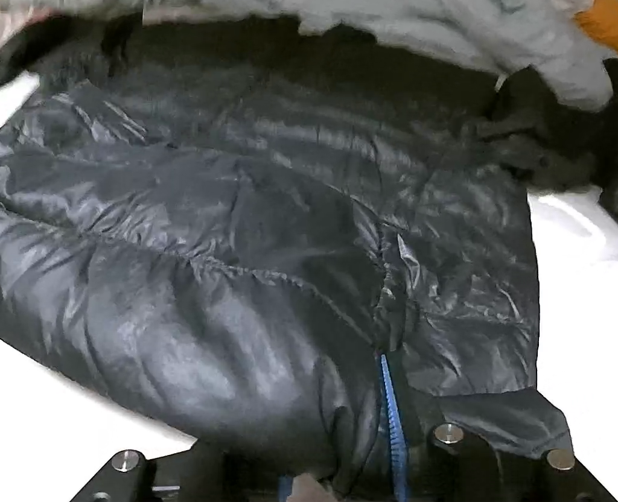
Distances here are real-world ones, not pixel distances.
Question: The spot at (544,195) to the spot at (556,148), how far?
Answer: About 2.0 inches.

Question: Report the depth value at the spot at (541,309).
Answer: I'd estimate 8.3 inches.

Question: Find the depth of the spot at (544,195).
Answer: Somewhere near 12.1 inches.

